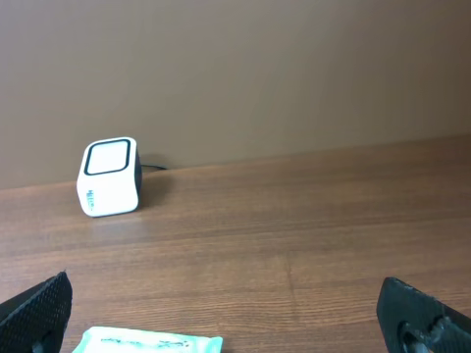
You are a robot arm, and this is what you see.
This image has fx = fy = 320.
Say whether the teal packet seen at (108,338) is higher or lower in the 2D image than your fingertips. lower
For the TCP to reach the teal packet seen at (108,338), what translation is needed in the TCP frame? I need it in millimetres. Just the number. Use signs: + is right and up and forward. (-99, -166, 114)
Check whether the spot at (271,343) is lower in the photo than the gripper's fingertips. yes
